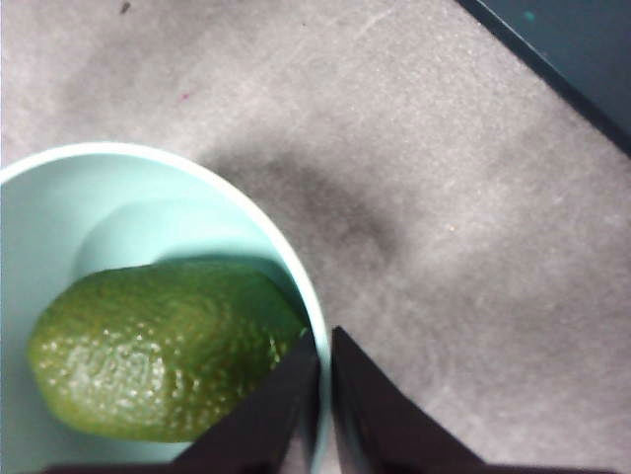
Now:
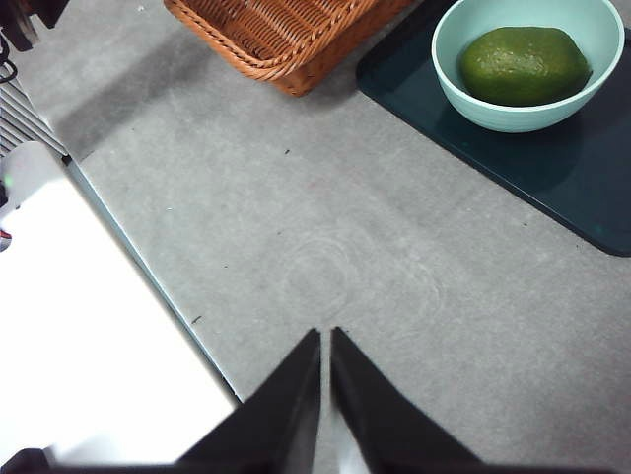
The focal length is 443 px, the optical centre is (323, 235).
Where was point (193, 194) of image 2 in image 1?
out of view
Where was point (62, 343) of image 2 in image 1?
out of view
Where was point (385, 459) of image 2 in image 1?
on the gripper
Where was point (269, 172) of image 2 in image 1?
[91, 60]
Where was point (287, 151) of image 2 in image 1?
[125, 8]
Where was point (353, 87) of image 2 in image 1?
out of view
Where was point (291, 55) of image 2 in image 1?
out of view
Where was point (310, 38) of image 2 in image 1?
out of view
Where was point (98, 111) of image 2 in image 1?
out of view
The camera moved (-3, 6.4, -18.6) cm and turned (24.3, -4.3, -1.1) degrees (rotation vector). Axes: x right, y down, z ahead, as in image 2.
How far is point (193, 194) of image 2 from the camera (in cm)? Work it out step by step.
Same point in image 1: out of view, so can't triangulate
Depth by eye ≈ 39.1 cm
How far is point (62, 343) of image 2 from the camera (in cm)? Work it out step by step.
Same point in image 1: out of view, so can't triangulate
Depth by eye ≈ 36.1 cm
